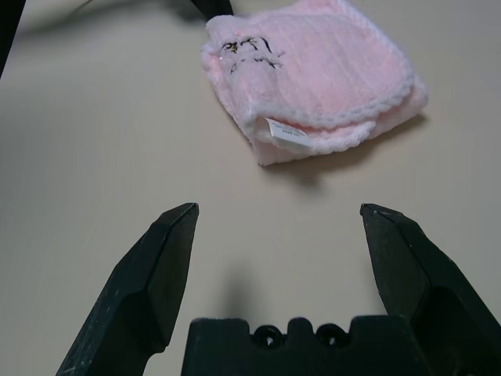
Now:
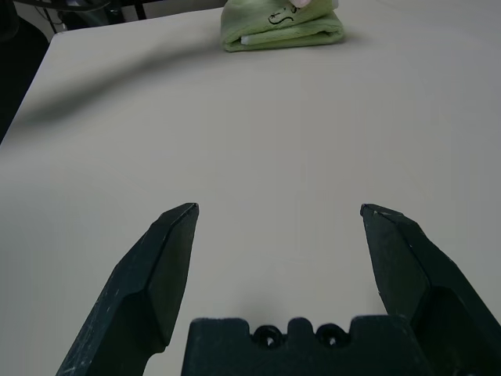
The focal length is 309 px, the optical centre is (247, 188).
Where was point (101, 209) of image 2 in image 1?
[118, 91]
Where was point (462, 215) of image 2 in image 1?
[435, 91]
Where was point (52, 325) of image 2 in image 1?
[88, 168]
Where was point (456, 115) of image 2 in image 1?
[444, 17]
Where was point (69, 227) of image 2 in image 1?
[91, 104]
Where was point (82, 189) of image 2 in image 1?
[98, 77]
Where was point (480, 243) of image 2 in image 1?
[446, 110]
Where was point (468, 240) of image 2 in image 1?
[437, 109]
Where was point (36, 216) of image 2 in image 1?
[59, 97]
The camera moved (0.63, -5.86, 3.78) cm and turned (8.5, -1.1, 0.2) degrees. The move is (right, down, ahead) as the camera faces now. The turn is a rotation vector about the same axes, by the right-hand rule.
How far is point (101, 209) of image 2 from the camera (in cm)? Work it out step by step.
Match in image 1: (118, 91)
Lens distortion: small
With the camera's turn undone = (118, 91) rotated by (-8.5, 1.1, -0.2) degrees = (129, 140)
Disparity in y = 140 - 209 = -69 px
Pixels from centre = 140 - 188 = -48 px
Depth = (focal length · move down - pixels from centre · move ahead) / disparity = (309 · (-5.86) - (-48) · 3.78) / (-69) = (-1810.74 - (-181.44)) / (-69) = -1629.3 / (-69) = 23.6 cm
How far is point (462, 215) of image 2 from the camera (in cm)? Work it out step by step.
Match in image 1: (435, 91)
Lens distortion: small
With the camera's turn undone = (435, 91) rotated by (-8.5, 1.1, -0.2) degrees = (436, 138)
Disparity in y = 138 - 215 = -77 px
Pixels from centre = 138 - 188 = -50 px
Depth = (focal length · move down - pixels from centre · move ahead) / disparity = (309 · (-5.86) - (-50) · 3.78) / (-77) = (-1810.74 - (-189)) / (-77) = -1621.74 / (-77) = 21.1 cm
